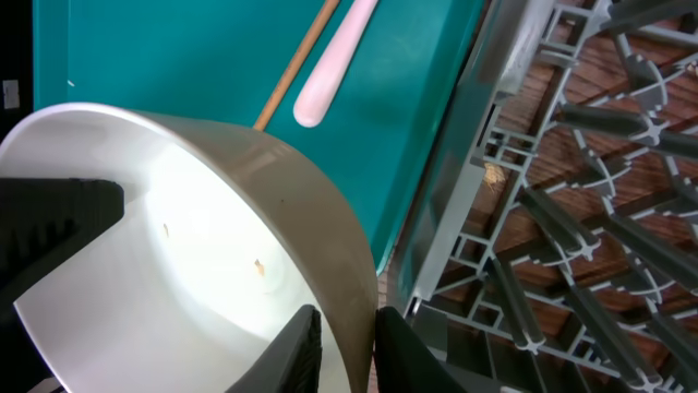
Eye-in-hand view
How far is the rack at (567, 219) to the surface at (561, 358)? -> ~5.6 inches.
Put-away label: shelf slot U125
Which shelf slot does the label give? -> The label gives shelf slot U125.
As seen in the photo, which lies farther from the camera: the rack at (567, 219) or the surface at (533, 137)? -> The surface at (533, 137).
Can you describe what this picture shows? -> A gripper holds a white dish with a few small specks inside, above a teal tray with a pink-handled item and a thin brown stick, next to a grey rack on a wood-look surface.
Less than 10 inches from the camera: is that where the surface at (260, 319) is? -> Yep.
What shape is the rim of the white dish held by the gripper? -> Round
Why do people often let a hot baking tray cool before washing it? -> Letting it cool helps avoid burns and keeps the tray from warping in cold water.
